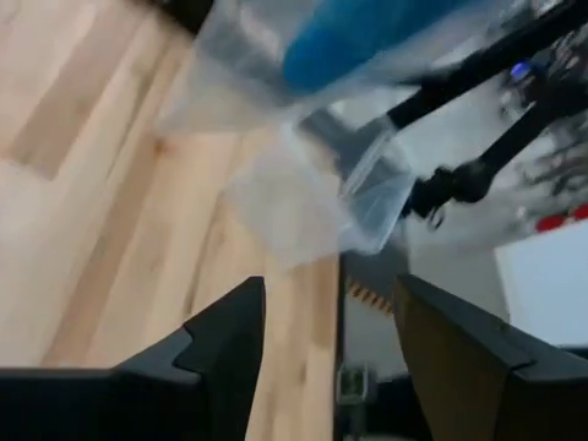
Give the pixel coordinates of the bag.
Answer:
(312, 201)

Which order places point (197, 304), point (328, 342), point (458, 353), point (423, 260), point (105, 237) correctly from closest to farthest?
point (458, 353) → point (105, 237) → point (197, 304) → point (328, 342) → point (423, 260)

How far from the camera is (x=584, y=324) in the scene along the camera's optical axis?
2.866m

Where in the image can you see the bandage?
(330, 44)

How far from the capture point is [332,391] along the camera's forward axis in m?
0.537

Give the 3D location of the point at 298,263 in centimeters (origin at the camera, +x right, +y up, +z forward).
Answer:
(0.6, -6.3, 57.3)

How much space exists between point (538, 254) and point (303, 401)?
3573 millimetres

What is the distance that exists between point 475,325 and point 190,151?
48.0 cm

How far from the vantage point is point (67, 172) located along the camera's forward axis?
390 millimetres

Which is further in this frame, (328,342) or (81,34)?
(328,342)

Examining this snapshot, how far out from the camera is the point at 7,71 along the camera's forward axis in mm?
385

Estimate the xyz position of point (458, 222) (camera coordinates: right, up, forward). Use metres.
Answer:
(1.402, -0.016, 3.355)

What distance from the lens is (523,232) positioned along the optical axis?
3.602m

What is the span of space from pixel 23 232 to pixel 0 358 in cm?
10.5

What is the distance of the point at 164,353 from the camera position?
6.3 centimetres

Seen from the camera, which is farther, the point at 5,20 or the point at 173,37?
the point at 173,37

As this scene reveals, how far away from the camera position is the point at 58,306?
1.120 ft

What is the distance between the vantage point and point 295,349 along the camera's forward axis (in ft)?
1.693

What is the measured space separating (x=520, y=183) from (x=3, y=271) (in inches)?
162.17
